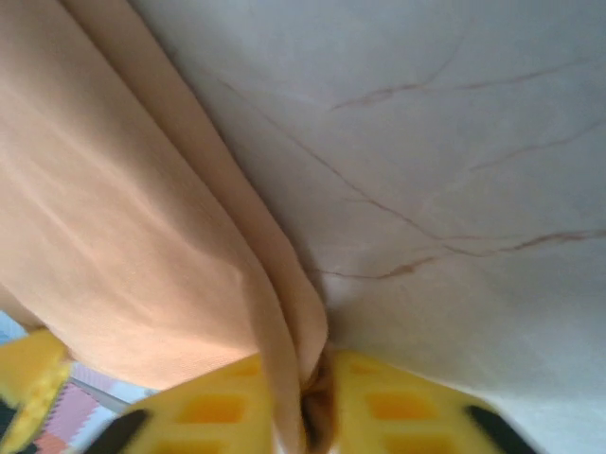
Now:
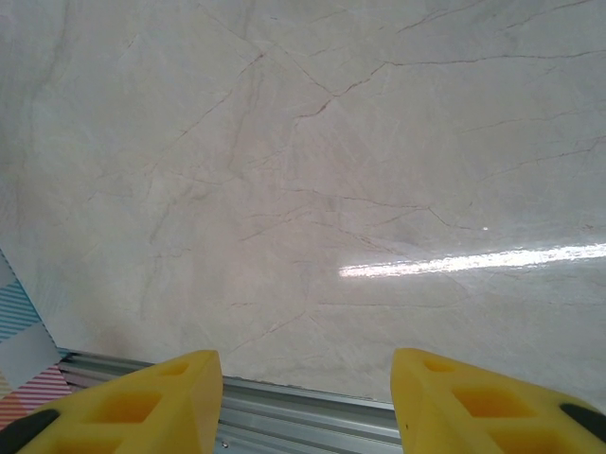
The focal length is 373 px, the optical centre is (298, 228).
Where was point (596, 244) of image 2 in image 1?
out of view
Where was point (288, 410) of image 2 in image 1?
out of view
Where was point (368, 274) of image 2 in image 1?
out of view
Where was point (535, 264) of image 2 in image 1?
out of view
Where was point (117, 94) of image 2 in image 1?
out of view
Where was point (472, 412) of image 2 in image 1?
on the gripper
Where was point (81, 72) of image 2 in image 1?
out of view
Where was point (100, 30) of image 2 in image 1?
out of view
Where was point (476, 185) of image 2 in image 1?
out of view
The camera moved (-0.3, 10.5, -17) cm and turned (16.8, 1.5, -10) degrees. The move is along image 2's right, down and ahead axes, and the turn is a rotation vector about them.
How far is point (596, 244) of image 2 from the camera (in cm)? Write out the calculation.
Same point in image 1: out of view, so can't triangulate
Depth by eye ≈ 18.5 cm
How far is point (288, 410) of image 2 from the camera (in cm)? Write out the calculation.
Same point in image 1: out of view, so can't triangulate
Depth by eye ≈ 38.0 cm
